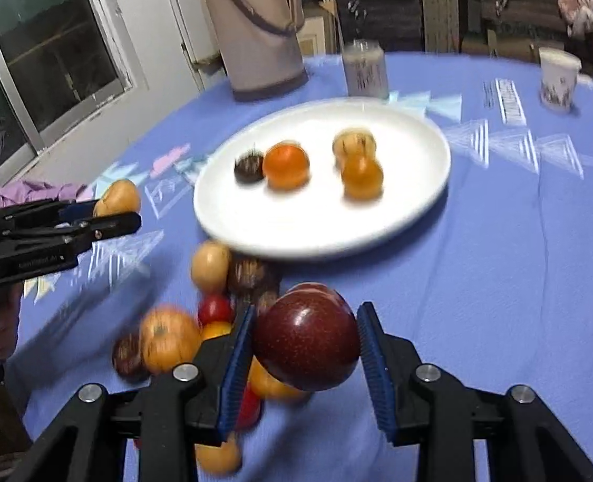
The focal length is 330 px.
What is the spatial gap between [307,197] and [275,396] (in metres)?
0.194

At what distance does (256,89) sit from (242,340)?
1.849 feet

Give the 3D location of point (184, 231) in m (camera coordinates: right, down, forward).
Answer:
(-0.121, -0.010, 0.334)

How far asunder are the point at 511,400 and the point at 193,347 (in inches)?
6.16

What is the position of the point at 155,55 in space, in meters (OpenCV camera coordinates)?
(-0.695, -0.893, 1.281)

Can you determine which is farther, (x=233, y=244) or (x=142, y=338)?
(x=233, y=244)

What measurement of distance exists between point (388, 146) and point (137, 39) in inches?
57.47

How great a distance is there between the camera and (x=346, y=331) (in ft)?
0.365

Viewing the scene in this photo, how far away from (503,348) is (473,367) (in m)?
0.025

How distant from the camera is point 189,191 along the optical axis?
0.391m

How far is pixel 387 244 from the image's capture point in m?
0.256

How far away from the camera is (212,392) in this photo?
2.87 inches

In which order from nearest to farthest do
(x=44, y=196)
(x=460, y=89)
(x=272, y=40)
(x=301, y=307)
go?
(x=301, y=307)
(x=460, y=89)
(x=272, y=40)
(x=44, y=196)

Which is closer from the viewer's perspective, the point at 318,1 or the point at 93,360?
the point at 93,360

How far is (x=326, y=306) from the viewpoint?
0.113 meters

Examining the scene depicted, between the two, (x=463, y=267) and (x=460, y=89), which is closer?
(x=463, y=267)

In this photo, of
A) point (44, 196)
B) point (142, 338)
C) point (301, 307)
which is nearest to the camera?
point (301, 307)

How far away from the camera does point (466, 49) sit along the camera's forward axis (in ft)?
3.540

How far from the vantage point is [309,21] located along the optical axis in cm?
123.5

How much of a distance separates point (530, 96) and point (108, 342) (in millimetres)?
648

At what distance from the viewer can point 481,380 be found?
159 millimetres

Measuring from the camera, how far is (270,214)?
0.308 meters

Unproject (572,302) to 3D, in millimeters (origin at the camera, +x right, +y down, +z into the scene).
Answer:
(198, 46, 167)
